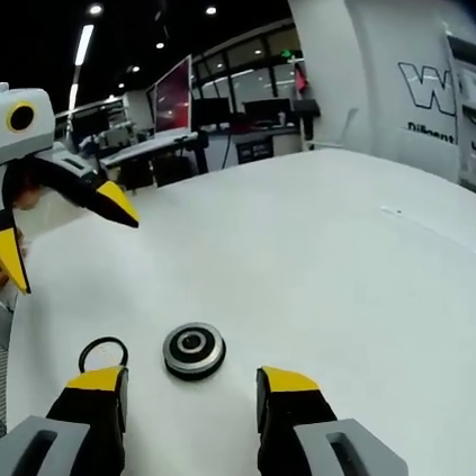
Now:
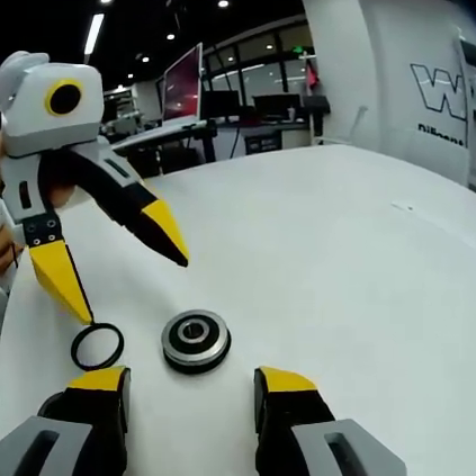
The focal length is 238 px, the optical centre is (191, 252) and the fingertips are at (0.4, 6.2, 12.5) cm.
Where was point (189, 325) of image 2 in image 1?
[187, 337]
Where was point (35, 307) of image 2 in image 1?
[39, 322]
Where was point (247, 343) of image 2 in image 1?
[241, 350]
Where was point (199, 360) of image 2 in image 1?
[197, 368]
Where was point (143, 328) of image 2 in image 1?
[144, 339]
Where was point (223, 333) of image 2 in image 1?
[218, 343]
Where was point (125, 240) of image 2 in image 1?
[122, 255]
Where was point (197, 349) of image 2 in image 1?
[195, 358]
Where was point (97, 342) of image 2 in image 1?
[102, 355]
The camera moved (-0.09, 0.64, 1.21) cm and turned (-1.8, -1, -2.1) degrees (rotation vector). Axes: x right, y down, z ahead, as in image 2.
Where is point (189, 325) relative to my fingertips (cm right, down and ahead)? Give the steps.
Match in image 1: (187, 337)
Lens distortion: small
Without the rotation = (187, 337) rotated by (1.8, 1, 2.1) degrees = (188, 329)
Parallax in y = 329 - 325 = 4 px, too small to triangulate
Depth ≈ 14.5 cm
Right of the camera ≈ -0.1 cm
Down from the camera ≈ 4.6 cm
Offset = (right, down, depth) - fingertips = (-0.1, 4.6, 14.5) - (0.4, 6.2, 12.5) = (-0.5, -1.6, 2.0) cm
Would closing now pinch that exact spot? no
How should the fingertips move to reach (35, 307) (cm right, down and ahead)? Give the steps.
Match in image 1: (39, 322)
Lens distortion: too large to triangulate
Depth ≈ 20.8 cm
Right of the camera ≈ -16.5 cm
Down from the camera ≈ 5.8 cm
Offset = (right, down, depth) - fingertips = (-16.5, 5.8, 20.8) - (0.4, 6.2, 12.5) = (-16.9, -0.4, 8.3) cm
Would closing now pinch that exact spot? no
